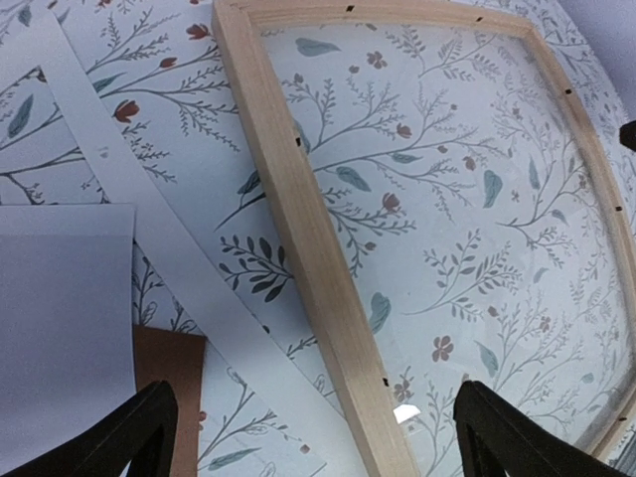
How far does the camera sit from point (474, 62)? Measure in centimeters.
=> ~25.5 cm
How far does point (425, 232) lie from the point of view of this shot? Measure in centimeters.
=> ~19.9 cm
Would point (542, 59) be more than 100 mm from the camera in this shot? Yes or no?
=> yes
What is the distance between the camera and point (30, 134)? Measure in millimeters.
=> ~146 mm
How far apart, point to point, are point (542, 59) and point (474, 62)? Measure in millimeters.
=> ~107 mm
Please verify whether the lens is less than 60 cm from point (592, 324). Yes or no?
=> yes
